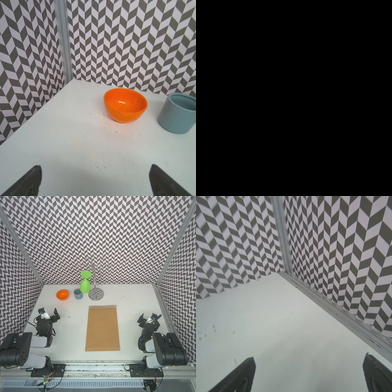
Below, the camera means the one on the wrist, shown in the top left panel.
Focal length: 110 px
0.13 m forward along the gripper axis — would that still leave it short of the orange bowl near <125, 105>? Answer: Yes.
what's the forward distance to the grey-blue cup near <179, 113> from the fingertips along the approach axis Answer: Looks like 159 mm.
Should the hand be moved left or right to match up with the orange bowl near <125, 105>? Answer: That's right.
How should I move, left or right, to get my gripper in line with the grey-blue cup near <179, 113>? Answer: Hmm, right.
